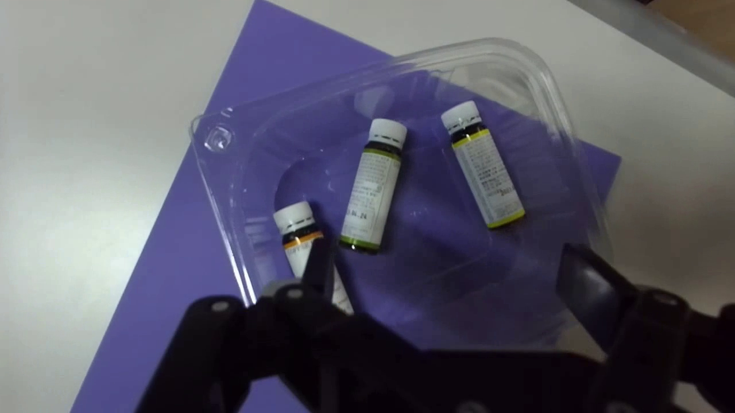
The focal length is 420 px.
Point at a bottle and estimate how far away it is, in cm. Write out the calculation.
Pixel: (475, 151)
Edges: (455, 106), (508, 223)
Span in the image = √((508 - 455)² + (223 - 106)²) = 128 px
True span ≈ 7.6 cm
Depth = focal length × true span / span in the image = 420 × 7.6 / 128 = 24.9 cm
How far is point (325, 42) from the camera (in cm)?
26.8
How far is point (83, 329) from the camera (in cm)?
24.5
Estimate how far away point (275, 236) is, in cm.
25.7
